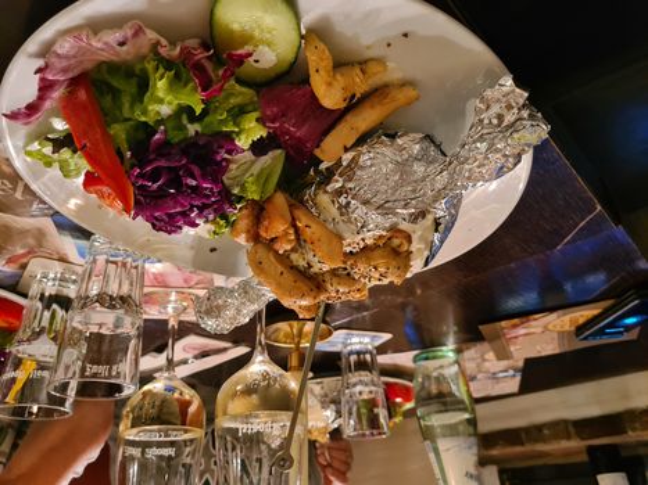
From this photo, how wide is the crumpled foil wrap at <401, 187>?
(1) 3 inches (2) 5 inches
(1) 3 inches
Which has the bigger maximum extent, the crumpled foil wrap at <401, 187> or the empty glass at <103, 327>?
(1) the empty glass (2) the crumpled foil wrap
(2) the crumpled foil wrap
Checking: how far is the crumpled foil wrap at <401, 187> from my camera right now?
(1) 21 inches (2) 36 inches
(1) 21 inches
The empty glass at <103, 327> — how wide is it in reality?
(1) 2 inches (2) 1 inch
(1) 2 inches
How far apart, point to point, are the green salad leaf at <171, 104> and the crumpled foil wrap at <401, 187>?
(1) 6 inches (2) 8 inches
(1) 6 inches
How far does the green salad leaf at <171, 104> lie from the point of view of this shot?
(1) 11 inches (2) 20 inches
(2) 20 inches
